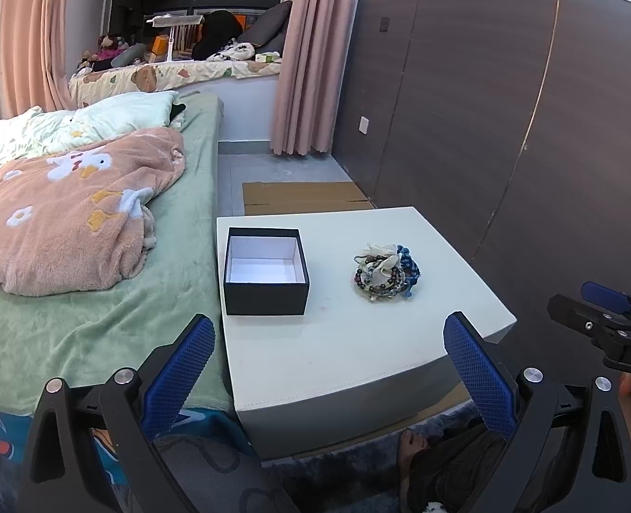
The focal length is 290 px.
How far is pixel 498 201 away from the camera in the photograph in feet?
2.52

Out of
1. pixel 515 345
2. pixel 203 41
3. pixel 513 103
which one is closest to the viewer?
pixel 513 103

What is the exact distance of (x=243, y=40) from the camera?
1661 millimetres

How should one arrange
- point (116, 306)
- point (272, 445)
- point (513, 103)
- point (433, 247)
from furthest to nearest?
1. point (513, 103)
2. point (433, 247)
3. point (272, 445)
4. point (116, 306)

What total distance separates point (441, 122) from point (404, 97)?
308 millimetres

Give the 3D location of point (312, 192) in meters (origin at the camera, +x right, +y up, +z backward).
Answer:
(-0.017, 0.356, -1.587)

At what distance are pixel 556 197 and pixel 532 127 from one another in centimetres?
21.8

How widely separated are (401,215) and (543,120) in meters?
0.53

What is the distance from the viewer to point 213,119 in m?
1.09

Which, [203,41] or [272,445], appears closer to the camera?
[272,445]

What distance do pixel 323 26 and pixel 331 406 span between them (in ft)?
6.06

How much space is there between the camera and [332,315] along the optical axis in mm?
393

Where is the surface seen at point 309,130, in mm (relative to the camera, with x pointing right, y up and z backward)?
(-46, 833, -1784)

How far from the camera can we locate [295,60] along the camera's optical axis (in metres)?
1.44

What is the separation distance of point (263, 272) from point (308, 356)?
15.6cm

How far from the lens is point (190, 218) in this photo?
0.52m

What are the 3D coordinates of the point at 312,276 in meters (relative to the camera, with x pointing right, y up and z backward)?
(-0.004, -0.031, -0.448)

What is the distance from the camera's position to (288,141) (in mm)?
1803

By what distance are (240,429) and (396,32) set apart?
1.63m

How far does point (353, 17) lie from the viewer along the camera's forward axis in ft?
4.63

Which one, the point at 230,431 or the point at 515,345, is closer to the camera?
the point at 230,431

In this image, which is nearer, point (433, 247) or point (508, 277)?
point (433, 247)

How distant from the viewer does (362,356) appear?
1.128 feet
